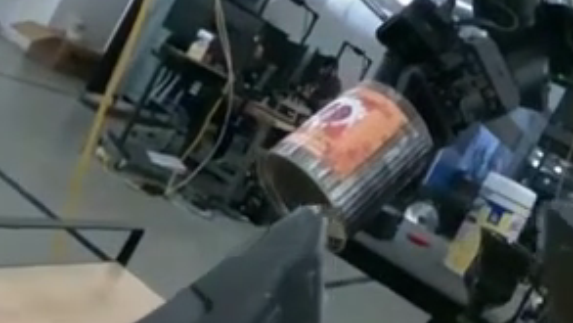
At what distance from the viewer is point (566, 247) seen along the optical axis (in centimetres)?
9.1

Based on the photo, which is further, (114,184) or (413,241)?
(114,184)

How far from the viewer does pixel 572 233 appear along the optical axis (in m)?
0.089

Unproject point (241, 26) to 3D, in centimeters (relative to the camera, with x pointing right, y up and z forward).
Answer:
(-33.9, 106.9, 501.7)

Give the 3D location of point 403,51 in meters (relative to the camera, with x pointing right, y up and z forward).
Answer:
(0.095, 0.089, 0.500)

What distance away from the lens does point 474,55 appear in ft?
1.438

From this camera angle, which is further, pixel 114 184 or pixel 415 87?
pixel 114 184

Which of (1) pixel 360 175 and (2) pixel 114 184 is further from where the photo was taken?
(2) pixel 114 184

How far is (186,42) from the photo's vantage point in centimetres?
506.8

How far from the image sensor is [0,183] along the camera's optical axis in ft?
11.298

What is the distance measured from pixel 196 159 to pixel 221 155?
0.657 ft

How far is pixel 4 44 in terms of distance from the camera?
5.828 m

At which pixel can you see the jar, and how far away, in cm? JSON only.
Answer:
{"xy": [349, 153], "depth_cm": 38.0}

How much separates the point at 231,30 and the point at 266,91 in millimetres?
548

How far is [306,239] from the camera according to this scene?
92 millimetres

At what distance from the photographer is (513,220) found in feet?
4.017

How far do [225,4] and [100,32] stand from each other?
142.5cm

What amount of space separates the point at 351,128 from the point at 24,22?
6.026 metres
